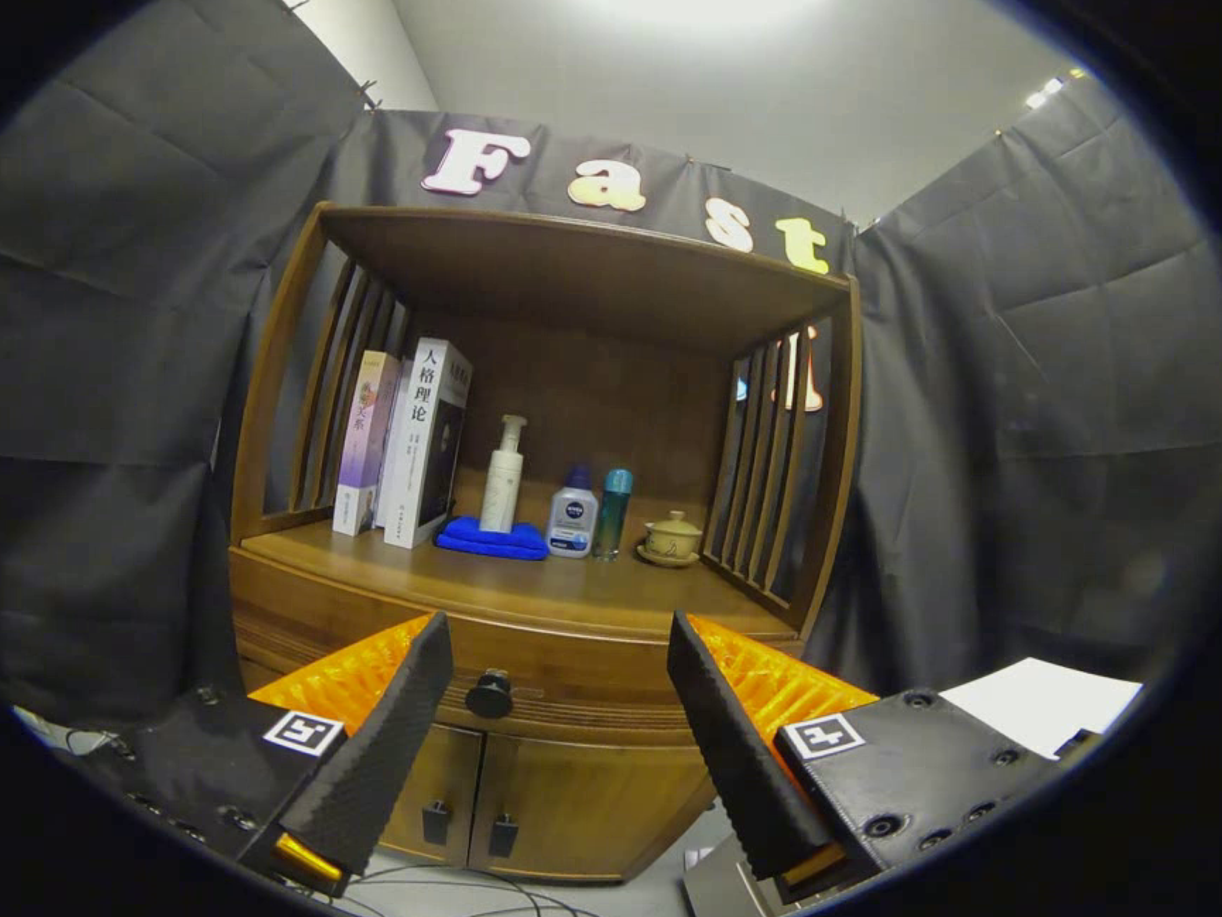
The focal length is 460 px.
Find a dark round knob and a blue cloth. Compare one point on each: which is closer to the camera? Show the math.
Dark round knob: at (490, 695), depth: about 28.6 cm
Blue cloth: at (516, 543), depth: about 54.2 cm
Compare the depths: 28.6 < 54.2
Answer: dark round knob
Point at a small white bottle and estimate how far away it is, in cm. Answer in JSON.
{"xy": [572, 505], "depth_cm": 59.4}
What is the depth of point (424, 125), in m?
1.153
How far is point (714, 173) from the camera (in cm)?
135.4
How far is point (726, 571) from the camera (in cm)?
56.1
